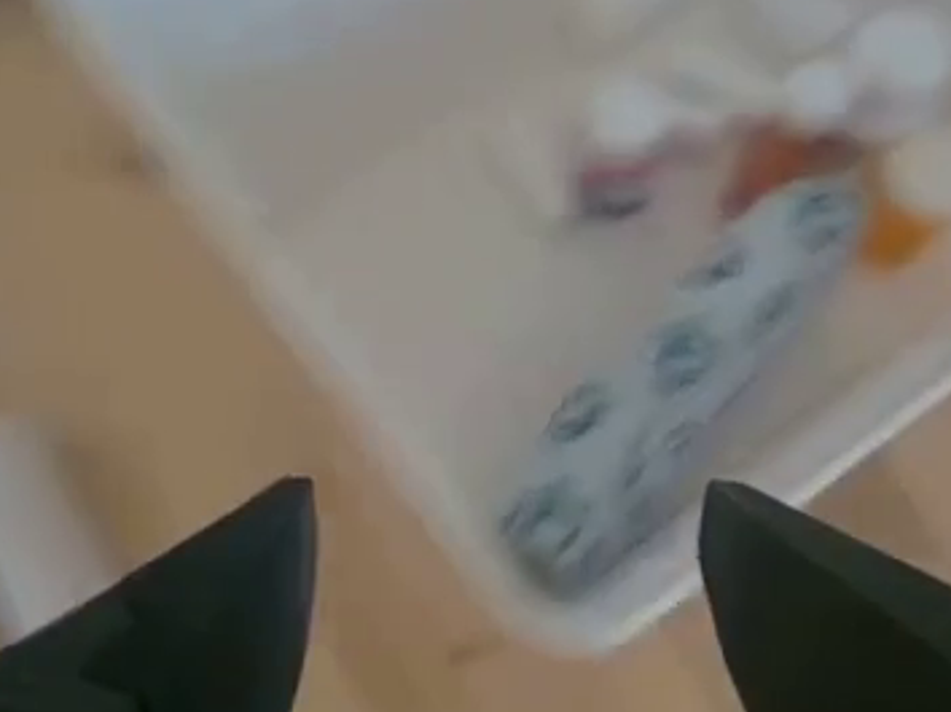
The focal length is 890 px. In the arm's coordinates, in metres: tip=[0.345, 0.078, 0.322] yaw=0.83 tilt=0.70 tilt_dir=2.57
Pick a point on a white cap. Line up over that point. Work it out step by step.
White cap: pixel (944, 165)
Where the gripper would land: (533, 628)
Error right in the picture ≈ 0.197 m
Error up in the picture ≈ 0.221 m
Picture right, in the arm's axes = (cos(yaw), sin(yaw)) = (cos(0.83), sin(0.83)) = (0.675, 0.738)
Picture up, in the arm's axes = (-sin(yaw), cos(yaw)) = (-0.738, 0.675)
Move = error right × picture right + error up × picture up = 0.197 × (0.675, 0.738) + 0.221 × (-0.738, 0.675) = (-0.030, 0.295) m
Goal = tip + move = (0.345, 0.078) + (-0.030, 0.295) = (0.315, 0.373) m
Distance to move = √((-0.030)² + 0.295²) = 0.297 m
Lined up already (within 0.02 m)? 0.297 ≥ 0.02, so no
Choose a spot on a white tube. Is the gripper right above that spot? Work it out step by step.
White tube: pixel (36, 557)
Where the gripper would land: (533, 628)
Error right in the picture ≈ -0.229 m
Error up in the picture ≈ 0.043 m
Picture right, in the arm's axes = (cos(yaw), sin(yaw)) = (cos(0.83), sin(0.83)) = (0.675, 0.738)
Picture up, in the arm's axes = (-sin(yaw), cos(yaw)) = (-0.738, 0.675)
Move = error right × picture right + error up × picture up = -0.229 × (0.675, 0.738) + 0.043 × (-0.738, 0.675) = (-0.186, -0.140) m
Goal = tip + move = (0.345, 0.078) + (-0.186, -0.140) = (0.159, -0.062) m
Distance to move = √((-0.186)² + (-0.140)²) = 0.233 m
Lined up (within 0.02 m)? 0.233 ≥ 0.02, so no
